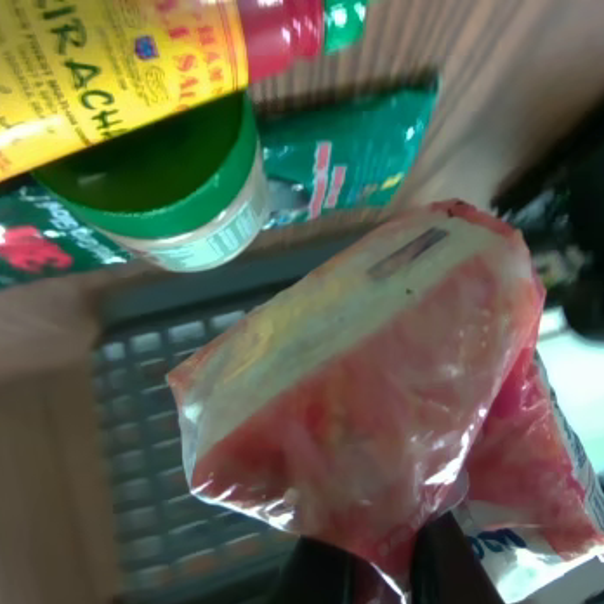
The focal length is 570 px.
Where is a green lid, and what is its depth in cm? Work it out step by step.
Position in the image: (153, 181)
Opposite edges: (76, 213), (257, 145)
Apparent size = √((257 − 76)² + (213 − 145)²) = 193 px
Real size ≈ 5.5 cm
Distance from the camera = focal length × real size / apparent size = 570 × 5.5 / 193 = 16.2 cm
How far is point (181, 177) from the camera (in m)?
0.16
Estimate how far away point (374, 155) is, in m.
0.29
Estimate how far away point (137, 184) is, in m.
0.15
